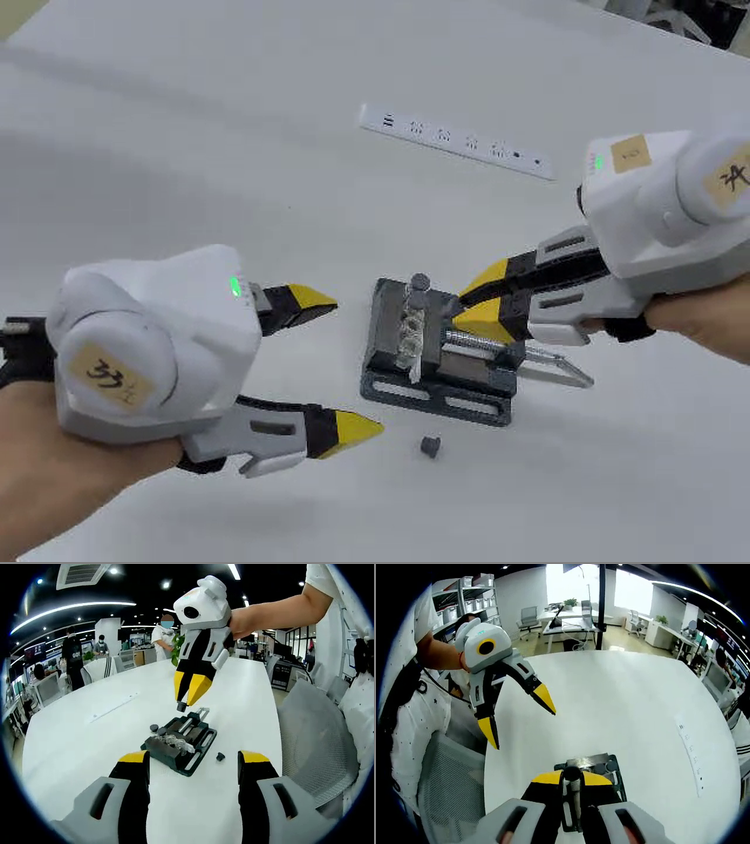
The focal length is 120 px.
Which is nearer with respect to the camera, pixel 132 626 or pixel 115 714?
pixel 115 714

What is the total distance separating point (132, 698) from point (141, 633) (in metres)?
6.664

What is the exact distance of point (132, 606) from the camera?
3711 millimetres

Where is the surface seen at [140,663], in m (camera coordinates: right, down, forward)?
(-2.107, -1.494, 4.695)

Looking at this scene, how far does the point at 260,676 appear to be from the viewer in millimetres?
819

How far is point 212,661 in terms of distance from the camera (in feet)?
0.551

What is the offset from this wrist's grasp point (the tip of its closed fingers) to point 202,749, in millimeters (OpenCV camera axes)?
(21, 51, 145)

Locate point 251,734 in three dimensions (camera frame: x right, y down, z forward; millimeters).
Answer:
(166, 96, 304)

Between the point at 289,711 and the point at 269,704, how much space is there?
0.132 metres

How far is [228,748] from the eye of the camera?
27.1cm

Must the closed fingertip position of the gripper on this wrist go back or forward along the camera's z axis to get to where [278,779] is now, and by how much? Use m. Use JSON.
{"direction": "back", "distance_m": 0.064}

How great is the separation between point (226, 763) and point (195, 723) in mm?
129

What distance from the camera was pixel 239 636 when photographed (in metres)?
0.204

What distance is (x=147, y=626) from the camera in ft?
18.197

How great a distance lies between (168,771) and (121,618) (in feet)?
23.239

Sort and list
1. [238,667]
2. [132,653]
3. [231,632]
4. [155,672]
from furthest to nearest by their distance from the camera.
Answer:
[132,653] → [238,667] → [155,672] → [231,632]

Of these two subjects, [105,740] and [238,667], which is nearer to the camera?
[105,740]

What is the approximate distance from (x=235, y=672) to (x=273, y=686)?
2.357 meters

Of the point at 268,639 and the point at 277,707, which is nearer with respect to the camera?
the point at 277,707

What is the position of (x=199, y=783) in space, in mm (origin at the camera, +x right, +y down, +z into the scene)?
(15, 155, 193)

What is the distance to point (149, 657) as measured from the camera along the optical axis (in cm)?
499.4

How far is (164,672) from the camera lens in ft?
2.986

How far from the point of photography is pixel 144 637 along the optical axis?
5668 mm

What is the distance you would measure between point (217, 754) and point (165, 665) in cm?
102.9

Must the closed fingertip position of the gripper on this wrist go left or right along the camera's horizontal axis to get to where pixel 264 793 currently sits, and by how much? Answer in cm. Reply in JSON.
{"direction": "right", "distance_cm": 3.6}

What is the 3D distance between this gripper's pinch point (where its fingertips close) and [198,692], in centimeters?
9.4

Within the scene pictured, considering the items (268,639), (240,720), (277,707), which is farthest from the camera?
(268,639)
